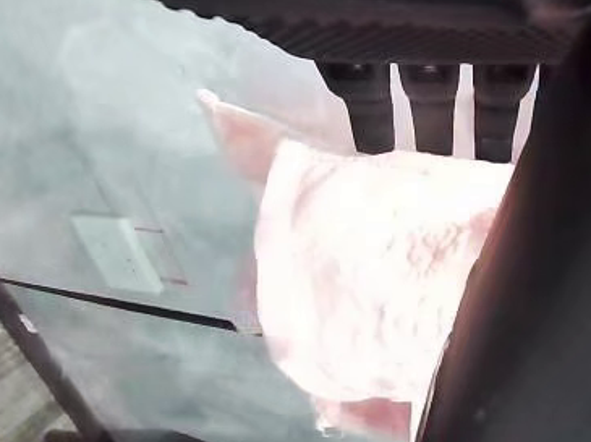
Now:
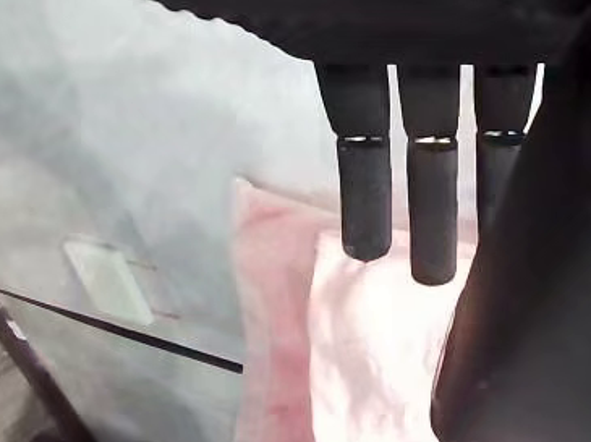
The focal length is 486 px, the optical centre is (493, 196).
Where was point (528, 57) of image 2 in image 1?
on the gripper
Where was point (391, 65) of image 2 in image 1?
on the gripper
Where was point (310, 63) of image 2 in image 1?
on the gripper
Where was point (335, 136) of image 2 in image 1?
moved
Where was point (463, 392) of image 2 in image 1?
on the gripper
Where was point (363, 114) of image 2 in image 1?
on the gripper
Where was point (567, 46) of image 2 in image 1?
on the gripper
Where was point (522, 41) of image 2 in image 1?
on the gripper
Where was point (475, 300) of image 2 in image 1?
on the gripper
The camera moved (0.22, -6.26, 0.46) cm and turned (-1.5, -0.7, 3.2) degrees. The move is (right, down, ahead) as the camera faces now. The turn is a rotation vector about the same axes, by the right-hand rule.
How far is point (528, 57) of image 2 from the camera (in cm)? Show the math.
Same point in image 1: it moves with the camera, so can't triangulate
Estimated depth ~ 8.2 cm
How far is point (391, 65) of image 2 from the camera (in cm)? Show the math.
Same point in image 1: it moves with the camera, so can't triangulate
Estimated depth ~ 5.4 cm
